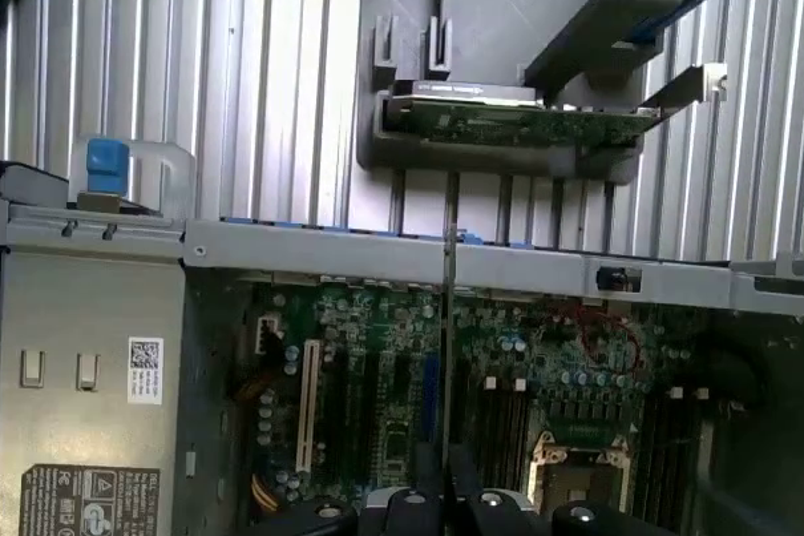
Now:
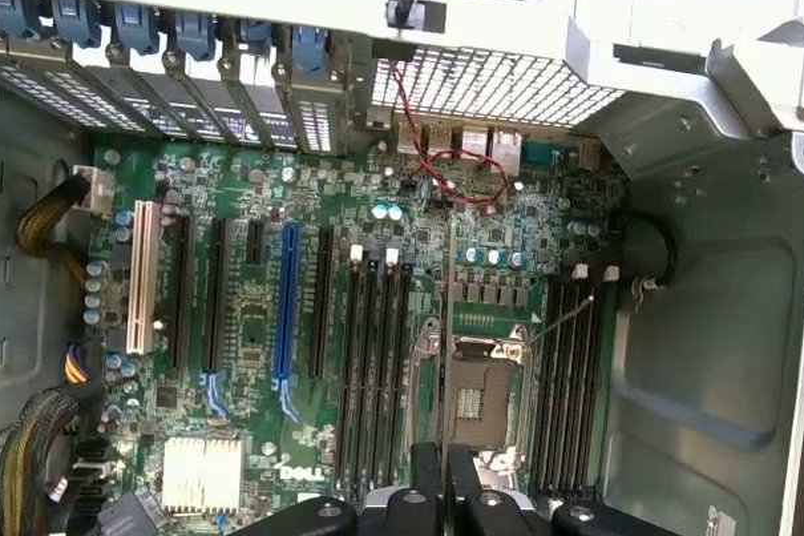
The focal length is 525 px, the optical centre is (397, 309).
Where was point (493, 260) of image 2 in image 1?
[600, 381]
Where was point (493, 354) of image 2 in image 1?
[598, 460]
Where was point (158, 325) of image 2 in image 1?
[322, 446]
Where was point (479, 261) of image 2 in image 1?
[587, 382]
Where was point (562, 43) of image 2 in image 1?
[726, 295]
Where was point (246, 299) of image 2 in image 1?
[391, 419]
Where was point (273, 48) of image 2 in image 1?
hidden
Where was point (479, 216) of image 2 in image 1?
[587, 342]
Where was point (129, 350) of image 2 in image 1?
[298, 468]
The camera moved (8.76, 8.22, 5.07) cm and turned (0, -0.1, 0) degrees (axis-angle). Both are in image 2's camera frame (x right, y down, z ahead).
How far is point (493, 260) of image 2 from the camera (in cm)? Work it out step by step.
Match in image 1: (600, 381)
Lens distortion: small
Corrected for the turn = (600, 381) rotated by (0, 0.1, 0) degrees = (601, 381)
Parallax in y = 381 - 260 = 121 px
Pixels from centre = 381 - 309 = 72 px
Depth = (focal length * move down - pixels from centre * move ahead) / parallax = (525 * 8.22 - 72 * 5.07) / 121 = (4315.5 - 365.04) / 121 = 3950.46 / 121 = 32.6 cm
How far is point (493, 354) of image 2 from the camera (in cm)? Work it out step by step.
Match in image 1: (598, 460)
Lens distortion: small
Corrected for the turn = (598, 460) rotated by (0, 0.1, 0) degrees = (599, 460)
Parallax in x = 599 - 493 = 106 px
Pixels from centre = 599 - 397 = 202 px
Depth = (focal length * move right - pixels from centre * move ahead) / parallax = (525 * 8.76 - 202 * 5.07) / 106 = (4599 - 1024.14) / 106 = 3574.86 / 106 = 33.7 cm
